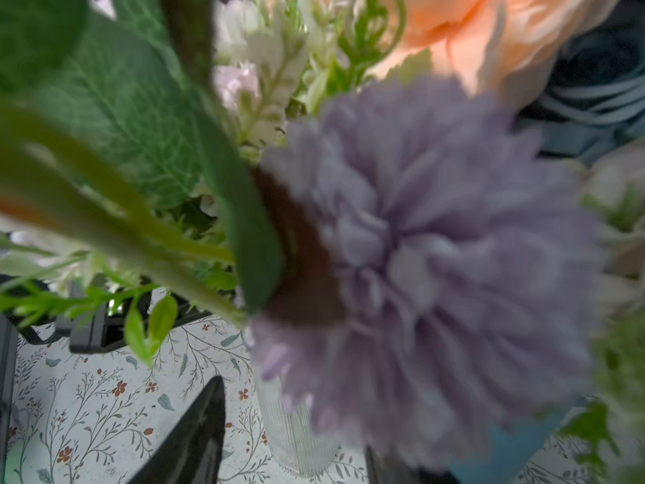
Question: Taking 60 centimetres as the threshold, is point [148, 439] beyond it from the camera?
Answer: No.

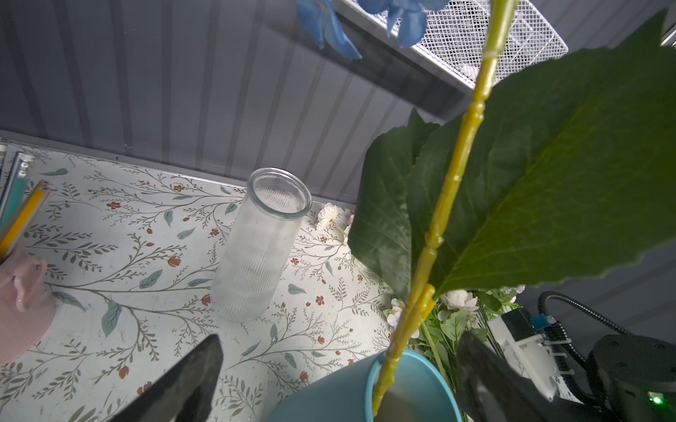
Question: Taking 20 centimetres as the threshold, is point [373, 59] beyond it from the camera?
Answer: Yes.

